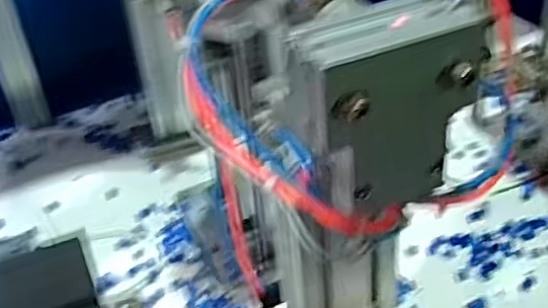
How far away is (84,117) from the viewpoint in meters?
1.012

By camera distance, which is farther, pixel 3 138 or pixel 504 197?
pixel 3 138

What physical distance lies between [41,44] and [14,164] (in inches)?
6.65

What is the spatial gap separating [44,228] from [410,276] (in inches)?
17.07

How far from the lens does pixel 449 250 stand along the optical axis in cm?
73.5

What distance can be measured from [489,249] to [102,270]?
16.47 inches

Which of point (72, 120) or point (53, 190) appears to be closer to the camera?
point (53, 190)

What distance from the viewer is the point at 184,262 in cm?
75.5

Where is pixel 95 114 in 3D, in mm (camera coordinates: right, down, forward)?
(-259, -56, 1009)

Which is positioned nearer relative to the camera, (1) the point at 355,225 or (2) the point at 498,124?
(1) the point at 355,225

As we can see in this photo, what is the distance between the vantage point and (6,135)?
98.9 centimetres

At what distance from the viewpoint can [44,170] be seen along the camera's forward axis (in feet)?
3.036

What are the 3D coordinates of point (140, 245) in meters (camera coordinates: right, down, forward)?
(-0.153, 0.105, 0.781)

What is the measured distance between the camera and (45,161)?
942mm

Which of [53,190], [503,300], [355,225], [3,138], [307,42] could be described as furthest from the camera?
[3,138]

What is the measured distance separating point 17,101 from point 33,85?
0.105 feet

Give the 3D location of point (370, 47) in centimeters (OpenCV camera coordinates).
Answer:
(4.6, -5.1, 34.1)

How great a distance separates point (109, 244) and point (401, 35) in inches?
20.74

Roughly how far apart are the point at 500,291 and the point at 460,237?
0.082 metres

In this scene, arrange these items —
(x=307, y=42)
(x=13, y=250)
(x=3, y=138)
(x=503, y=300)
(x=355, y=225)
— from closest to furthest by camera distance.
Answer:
1. (x=307, y=42)
2. (x=355, y=225)
3. (x=503, y=300)
4. (x=13, y=250)
5. (x=3, y=138)

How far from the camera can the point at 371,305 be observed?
0.533 metres

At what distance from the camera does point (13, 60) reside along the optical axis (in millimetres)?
949

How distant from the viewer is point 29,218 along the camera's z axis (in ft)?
2.768
